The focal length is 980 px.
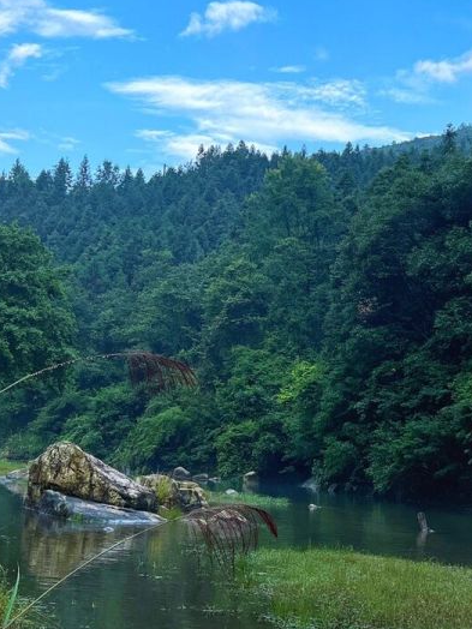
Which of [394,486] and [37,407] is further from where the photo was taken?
[37,407]

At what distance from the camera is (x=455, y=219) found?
145ft

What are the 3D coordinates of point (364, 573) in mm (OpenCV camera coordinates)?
(2143, 4245, 16717)

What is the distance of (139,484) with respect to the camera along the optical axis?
106ft

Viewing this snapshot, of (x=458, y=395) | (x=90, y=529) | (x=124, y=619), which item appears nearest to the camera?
(x=124, y=619)

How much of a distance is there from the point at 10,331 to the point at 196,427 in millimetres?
15373

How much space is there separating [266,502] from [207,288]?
36.7 metres

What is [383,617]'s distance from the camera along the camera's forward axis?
1286cm

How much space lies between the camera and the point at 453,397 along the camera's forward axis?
39447mm

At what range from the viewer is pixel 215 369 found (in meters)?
65.7

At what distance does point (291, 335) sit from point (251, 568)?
45.9 metres

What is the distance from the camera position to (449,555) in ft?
75.7

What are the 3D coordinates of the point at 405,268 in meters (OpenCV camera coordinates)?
(7.90, -2.18, 45.56)

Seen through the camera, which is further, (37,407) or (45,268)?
(37,407)

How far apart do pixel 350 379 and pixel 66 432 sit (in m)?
29.9

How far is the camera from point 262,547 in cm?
2231

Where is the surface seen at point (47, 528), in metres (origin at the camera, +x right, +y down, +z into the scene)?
(-4.63, 5.24, 25.22)

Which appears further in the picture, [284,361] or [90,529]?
[284,361]

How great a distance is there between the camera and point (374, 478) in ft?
141

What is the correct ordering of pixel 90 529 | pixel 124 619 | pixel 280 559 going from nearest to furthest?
pixel 124 619 → pixel 280 559 → pixel 90 529

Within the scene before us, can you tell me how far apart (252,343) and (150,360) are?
62753 mm

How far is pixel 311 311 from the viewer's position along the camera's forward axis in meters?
64.3

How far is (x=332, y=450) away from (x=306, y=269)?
2412cm
